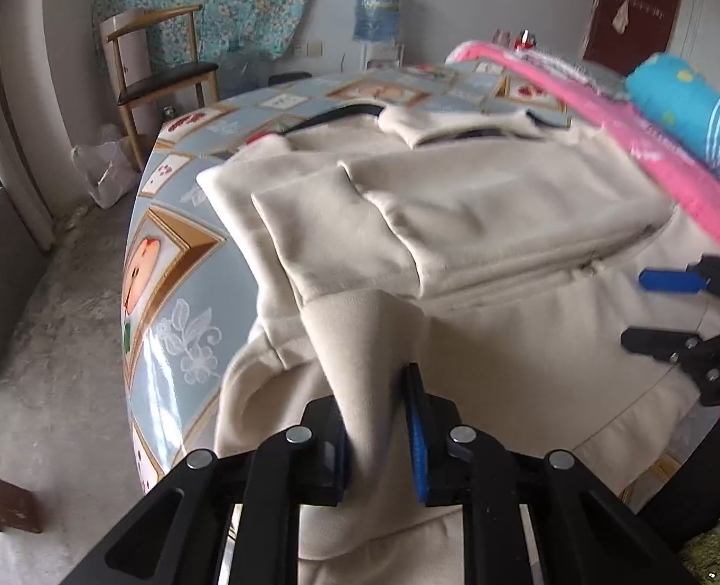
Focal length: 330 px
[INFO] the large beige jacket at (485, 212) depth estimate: 21.7 centimetres.
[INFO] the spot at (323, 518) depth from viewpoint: 8.6 centimetres.
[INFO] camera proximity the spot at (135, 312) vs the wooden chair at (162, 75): The spot at (135, 312).
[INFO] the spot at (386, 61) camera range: 148.7 centimetres.
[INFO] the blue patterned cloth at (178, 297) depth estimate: 18.2 centimetres.
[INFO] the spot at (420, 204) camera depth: 20.5 centimetres.
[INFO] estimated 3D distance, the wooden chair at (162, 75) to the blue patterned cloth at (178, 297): 134.6 centimetres.
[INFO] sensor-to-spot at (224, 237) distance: 21.1 centimetres.
